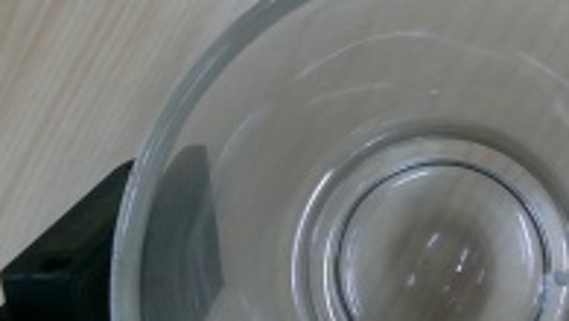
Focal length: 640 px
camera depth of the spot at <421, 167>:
12.7 cm
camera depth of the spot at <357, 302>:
12.7 cm
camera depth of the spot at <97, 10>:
19.4 cm
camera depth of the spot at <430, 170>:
12.7 cm
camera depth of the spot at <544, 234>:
12.0 cm
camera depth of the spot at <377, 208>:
12.8 cm
